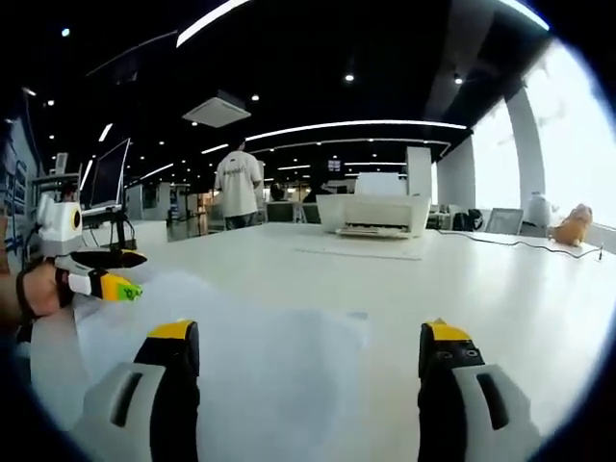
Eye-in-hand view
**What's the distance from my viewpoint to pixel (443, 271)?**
About 30.6cm.

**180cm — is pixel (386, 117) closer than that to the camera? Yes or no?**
No.

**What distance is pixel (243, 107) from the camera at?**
About 283.9cm.

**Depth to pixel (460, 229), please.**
Approximately 192.5cm.

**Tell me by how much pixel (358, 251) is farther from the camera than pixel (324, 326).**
Pixel (358, 251) is farther by 30.5cm.

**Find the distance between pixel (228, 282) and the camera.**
28.4cm.

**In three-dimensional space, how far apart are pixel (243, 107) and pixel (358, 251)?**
They're about 344.9cm apart.

